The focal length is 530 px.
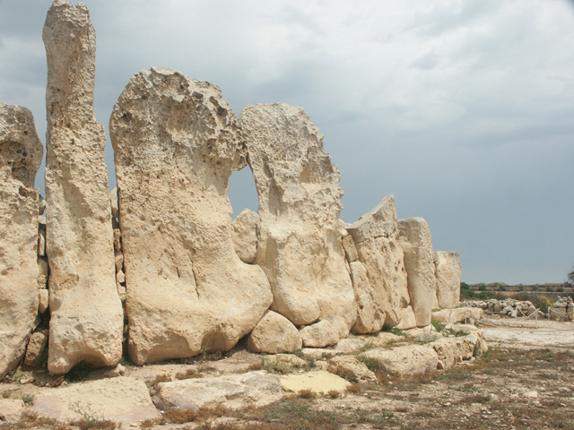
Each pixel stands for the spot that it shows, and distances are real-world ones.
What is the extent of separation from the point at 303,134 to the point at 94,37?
3971 mm

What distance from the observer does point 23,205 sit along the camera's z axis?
5.99 meters

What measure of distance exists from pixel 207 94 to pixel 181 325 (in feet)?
11.1

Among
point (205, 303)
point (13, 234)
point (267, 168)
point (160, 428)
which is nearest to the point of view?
point (160, 428)

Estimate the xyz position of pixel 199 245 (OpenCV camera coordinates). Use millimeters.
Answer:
(-1197, 411, 7219)

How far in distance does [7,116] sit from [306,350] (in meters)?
4.94

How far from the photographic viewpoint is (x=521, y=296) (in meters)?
25.8

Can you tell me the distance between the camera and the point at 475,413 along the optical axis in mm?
5383

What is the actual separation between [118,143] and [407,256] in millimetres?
6974

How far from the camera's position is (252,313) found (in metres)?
7.30

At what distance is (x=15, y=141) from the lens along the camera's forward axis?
6094mm

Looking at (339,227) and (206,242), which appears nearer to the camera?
(206,242)

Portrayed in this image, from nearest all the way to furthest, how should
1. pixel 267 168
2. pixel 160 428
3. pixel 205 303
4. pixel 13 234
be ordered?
pixel 160 428 → pixel 13 234 → pixel 205 303 → pixel 267 168

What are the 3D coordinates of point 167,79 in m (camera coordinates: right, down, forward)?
(-1.69, -1.92, 7.44)

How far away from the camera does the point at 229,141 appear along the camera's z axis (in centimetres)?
784

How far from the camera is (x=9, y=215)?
19.2ft

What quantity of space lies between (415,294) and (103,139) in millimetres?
7579

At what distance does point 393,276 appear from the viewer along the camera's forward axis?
10711 mm

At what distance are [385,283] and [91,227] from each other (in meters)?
5.98

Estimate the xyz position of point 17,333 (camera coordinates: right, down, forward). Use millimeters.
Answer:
(-2887, 1273, 5648)

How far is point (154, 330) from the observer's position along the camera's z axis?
6422 millimetres

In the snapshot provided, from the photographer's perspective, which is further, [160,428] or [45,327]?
[45,327]
